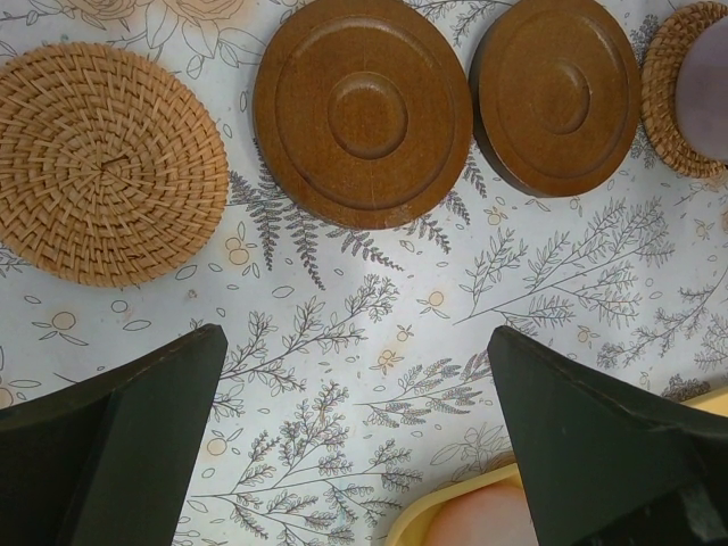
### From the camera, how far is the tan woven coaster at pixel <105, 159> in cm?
18

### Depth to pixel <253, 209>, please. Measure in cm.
21

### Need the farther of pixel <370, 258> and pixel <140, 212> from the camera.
pixel <370, 258>

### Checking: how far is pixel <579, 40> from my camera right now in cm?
24

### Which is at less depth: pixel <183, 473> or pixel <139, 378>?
pixel <139, 378>

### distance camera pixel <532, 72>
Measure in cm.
24

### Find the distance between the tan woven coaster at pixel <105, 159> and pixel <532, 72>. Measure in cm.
22

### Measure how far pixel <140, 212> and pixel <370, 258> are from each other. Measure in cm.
11

